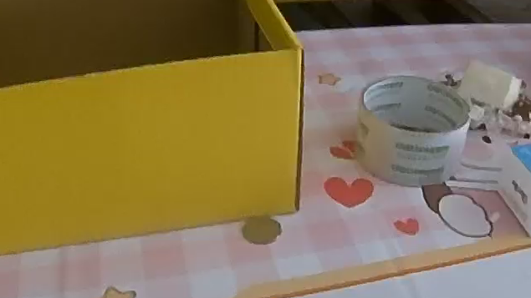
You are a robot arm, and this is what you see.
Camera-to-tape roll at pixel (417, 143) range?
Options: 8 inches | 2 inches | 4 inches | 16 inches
16 inches
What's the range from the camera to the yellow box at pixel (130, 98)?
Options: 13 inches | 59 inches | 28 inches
13 inches
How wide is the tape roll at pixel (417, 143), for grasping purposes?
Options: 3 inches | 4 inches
3 inches
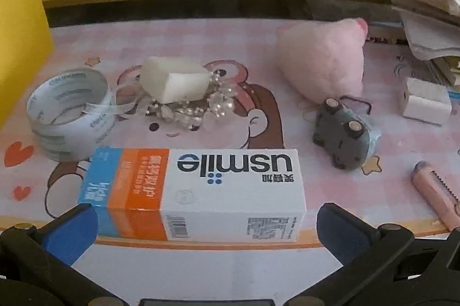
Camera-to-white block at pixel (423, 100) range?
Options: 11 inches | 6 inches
11 inches
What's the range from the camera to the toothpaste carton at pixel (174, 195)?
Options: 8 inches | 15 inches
8 inches
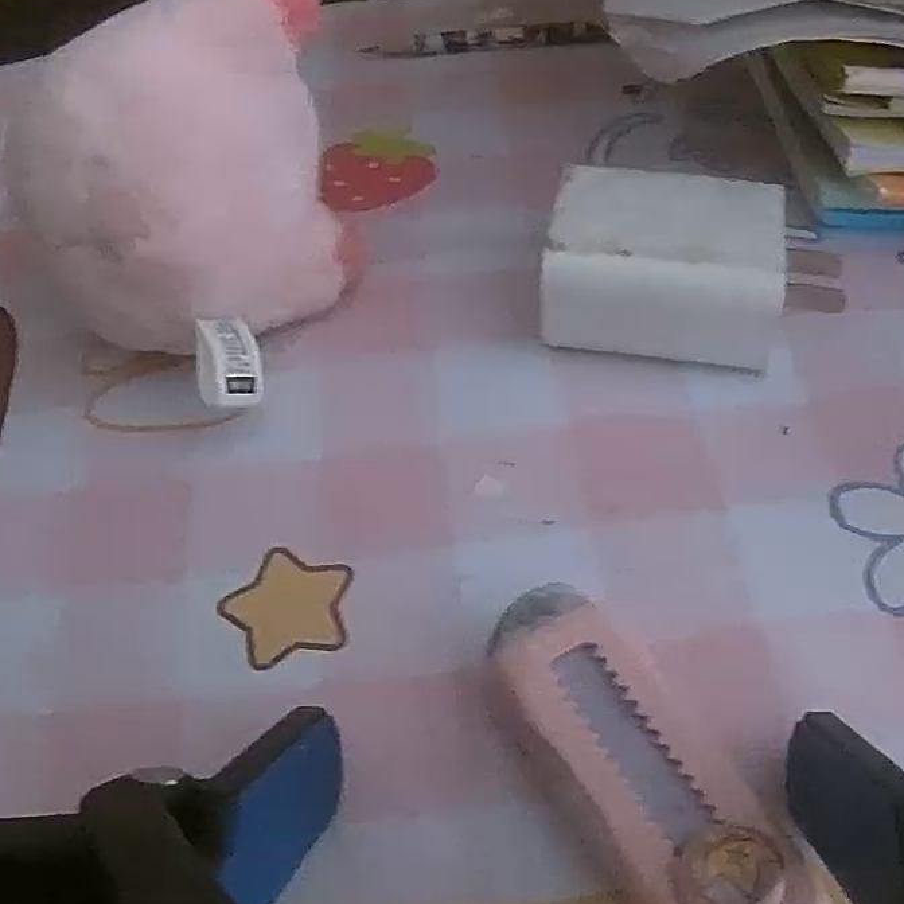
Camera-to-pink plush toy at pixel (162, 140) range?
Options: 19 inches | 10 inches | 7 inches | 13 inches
7 inches
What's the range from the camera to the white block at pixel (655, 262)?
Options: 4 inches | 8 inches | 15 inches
8 inches
